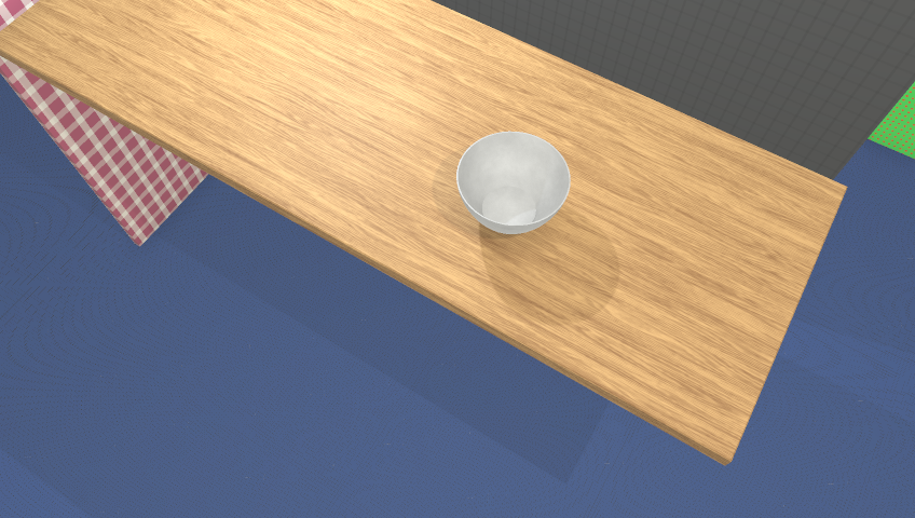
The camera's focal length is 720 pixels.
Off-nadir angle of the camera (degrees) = 28
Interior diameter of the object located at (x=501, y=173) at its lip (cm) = 17
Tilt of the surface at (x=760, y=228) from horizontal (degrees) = 0
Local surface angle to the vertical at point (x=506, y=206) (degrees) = 90
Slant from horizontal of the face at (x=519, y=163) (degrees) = 62
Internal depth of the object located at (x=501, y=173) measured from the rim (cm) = 9
